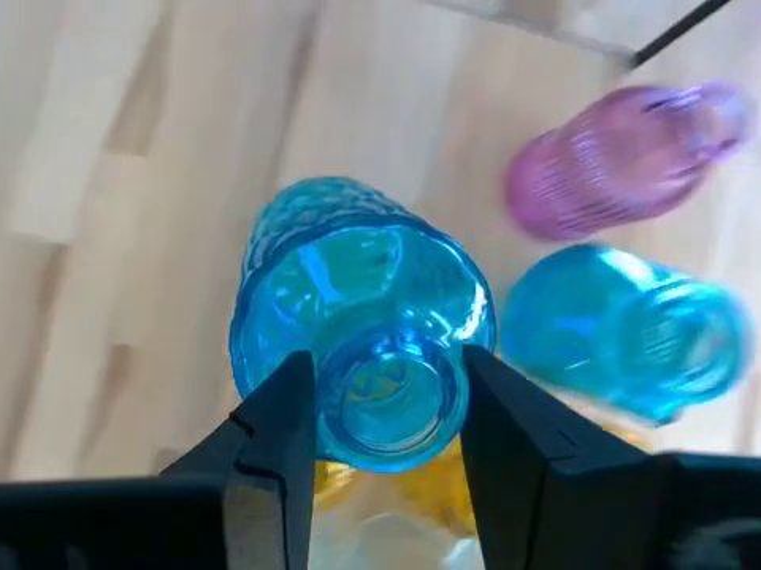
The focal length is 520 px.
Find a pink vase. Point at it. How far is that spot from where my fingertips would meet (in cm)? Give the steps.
Where the fingertips would meet: at (382, 375), depth ≈ 10.9 cm
Pink vase: at (611, 168), depth ≈ 22.9 cm
Ahead = object depth - fingertip depth = 22.9 - 10.9 = 12.0 cm
Right of the fingertips ≈ 11.3 cm
Down from the fingertips ≈ -7.1 cm
Total distance = sqrt(ahead^2 + right^2 + down^2) = sqrt(12.0^2 + 11.3^2 + (-7.1)^2) = 17.9 cm
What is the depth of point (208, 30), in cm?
35.5
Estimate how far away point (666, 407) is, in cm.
19.8
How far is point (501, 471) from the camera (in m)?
0.077
